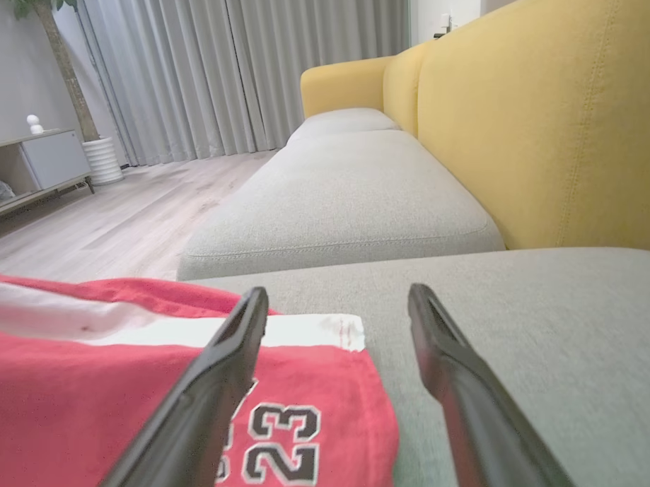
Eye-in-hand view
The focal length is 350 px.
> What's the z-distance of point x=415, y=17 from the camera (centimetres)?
286.7 centimetres
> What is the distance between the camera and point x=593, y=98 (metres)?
0.429 metres
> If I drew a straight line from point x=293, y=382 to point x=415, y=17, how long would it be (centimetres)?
336.3 centimetres
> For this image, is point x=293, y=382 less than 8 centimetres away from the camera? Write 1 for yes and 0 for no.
0
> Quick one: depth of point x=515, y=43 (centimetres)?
58.9 centimetres
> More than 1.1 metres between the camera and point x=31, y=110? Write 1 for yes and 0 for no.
1
